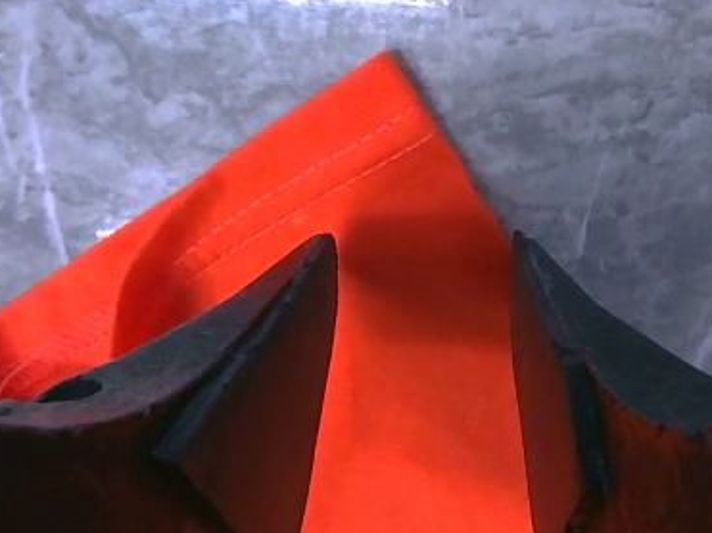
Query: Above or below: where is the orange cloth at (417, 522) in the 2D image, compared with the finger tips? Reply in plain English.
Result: In the 2D image, the orange cloth at (417, 522) is below the finger tips.
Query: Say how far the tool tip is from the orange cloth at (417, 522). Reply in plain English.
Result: It's 6.7 centimetres.
